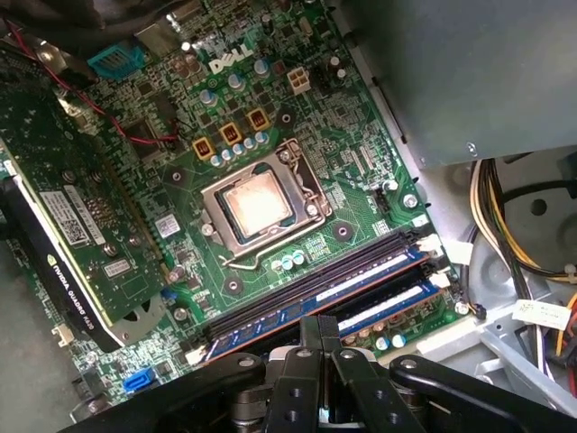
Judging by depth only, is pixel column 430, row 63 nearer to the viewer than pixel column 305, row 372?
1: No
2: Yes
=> 1
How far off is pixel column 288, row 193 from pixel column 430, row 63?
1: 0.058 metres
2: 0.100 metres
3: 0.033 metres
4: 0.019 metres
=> 2
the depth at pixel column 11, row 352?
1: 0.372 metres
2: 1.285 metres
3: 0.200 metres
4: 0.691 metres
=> 3
